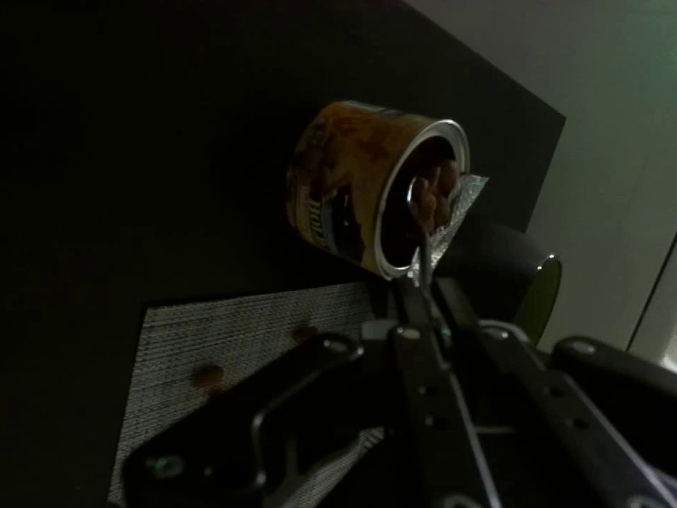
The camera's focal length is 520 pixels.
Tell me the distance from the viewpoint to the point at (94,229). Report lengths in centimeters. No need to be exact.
19 centimeters
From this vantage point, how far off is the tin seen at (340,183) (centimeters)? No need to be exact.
23 centimeters
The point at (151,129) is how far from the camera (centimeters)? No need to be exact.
20 centimeters
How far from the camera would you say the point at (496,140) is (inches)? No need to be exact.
18 inches
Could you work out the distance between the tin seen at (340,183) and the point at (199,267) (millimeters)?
76 millimeters
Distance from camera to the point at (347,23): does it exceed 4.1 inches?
Yep
